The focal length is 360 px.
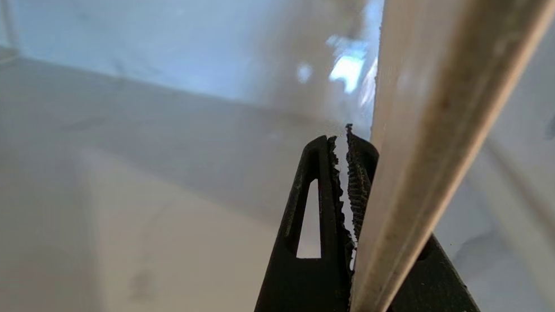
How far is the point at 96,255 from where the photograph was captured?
0.290m

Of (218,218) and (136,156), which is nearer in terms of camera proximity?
(218,218)

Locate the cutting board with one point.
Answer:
(441, 127)

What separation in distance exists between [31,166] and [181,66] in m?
0.239

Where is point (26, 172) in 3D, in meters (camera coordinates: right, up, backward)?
(-0.236, -0.016, -0.359)

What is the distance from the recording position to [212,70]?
52.3cm

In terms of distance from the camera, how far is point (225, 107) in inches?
20.47

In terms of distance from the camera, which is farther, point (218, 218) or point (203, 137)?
point (203, 137)

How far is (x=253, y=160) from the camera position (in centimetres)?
41.7

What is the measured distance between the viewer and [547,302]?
0.286m

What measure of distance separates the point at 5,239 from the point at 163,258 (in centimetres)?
12.2

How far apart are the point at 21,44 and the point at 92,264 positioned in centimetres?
44.1

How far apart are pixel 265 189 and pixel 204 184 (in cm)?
6.1

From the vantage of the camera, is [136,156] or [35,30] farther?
[35,30]

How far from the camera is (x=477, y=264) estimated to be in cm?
32.8

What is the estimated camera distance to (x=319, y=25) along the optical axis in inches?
18.12

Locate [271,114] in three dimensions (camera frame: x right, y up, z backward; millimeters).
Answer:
(-8, 60, -521)

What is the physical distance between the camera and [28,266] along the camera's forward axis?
278 mm
